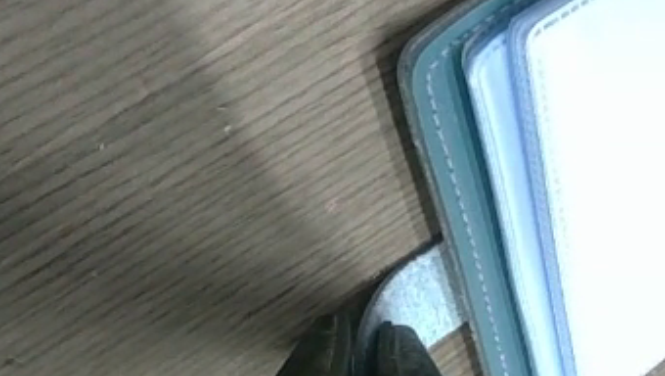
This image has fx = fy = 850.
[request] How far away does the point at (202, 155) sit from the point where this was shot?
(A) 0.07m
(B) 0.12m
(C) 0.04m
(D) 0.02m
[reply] (B)
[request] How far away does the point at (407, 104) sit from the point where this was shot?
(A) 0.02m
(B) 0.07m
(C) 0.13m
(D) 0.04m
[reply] (C)
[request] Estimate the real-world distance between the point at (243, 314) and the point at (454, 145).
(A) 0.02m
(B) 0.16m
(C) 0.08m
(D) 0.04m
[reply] (D)
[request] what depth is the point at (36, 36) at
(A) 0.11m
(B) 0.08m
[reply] (A)
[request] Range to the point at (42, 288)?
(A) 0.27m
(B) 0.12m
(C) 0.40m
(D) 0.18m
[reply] (B)
